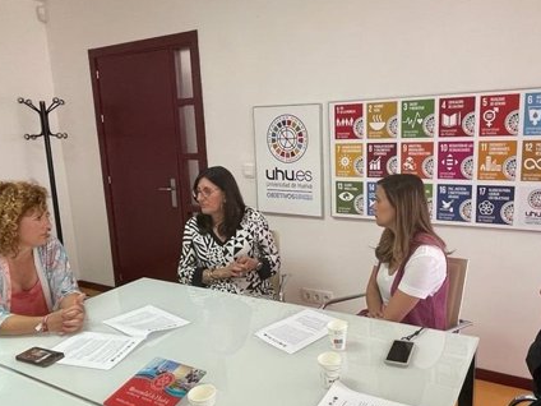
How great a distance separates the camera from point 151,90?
143 inches

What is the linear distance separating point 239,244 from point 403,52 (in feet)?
4.76

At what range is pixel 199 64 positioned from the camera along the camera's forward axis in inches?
131

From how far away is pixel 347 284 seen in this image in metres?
2.90

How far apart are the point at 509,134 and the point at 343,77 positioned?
1.04 m

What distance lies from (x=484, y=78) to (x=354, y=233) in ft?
3.93

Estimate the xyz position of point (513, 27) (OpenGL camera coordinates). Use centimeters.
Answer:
(126, 91, -216)

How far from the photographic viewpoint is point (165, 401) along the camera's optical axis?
123 centimetres

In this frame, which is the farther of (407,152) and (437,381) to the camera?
(407,152)

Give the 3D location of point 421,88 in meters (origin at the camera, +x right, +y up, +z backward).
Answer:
(0.88, 0.66, -2.46)

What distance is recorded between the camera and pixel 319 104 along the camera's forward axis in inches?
111

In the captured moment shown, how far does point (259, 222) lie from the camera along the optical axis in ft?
8.14

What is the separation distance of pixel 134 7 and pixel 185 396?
323cm

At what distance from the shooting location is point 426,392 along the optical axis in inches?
46.2

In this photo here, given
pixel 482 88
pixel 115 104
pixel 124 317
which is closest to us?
pixel 124 317

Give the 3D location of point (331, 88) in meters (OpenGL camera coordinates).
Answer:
(0.40, 0.73, -2.77)

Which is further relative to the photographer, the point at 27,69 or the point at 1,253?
the point at 27,69

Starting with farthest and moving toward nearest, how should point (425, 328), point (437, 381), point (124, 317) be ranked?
1. point (124, 317)
2. point (425, 328)
3. point (437, 381)

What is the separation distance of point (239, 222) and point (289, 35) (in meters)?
1.31

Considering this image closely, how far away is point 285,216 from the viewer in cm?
312

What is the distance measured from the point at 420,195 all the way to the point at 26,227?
162cm

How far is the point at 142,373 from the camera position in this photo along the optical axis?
1.38 meters

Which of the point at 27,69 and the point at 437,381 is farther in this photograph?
the point at 27,69
